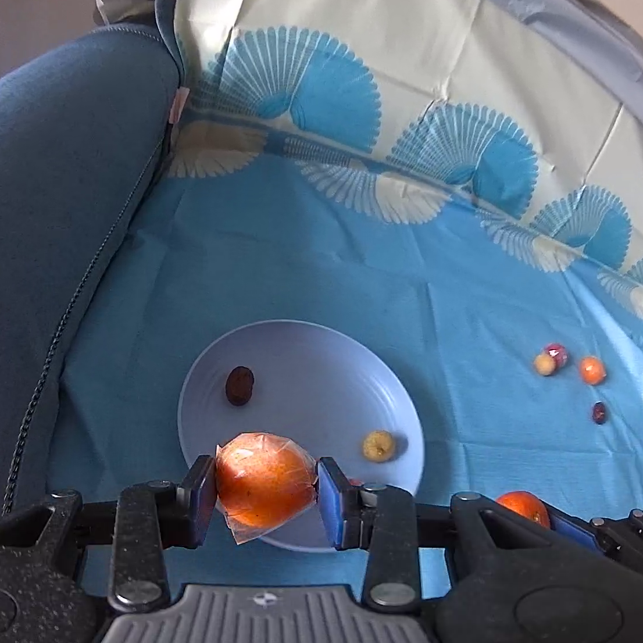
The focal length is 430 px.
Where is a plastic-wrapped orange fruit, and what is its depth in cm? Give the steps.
Pixel: (266, 478)
Edges: (247, 433), (283, 523)
Size in the image = sqrt((283 - 247)^2 + (523 - 433)^2) = 97 px
Physical size ≈ 3.2 cm
Depth = focal length * physical size / size in the image = 430 * 3.2 / 97 = 14.2 cm
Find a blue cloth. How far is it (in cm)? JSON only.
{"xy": [224, 252], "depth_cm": 44.9}
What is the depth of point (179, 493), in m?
0.102
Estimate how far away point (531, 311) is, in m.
0.525
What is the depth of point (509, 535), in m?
0.078
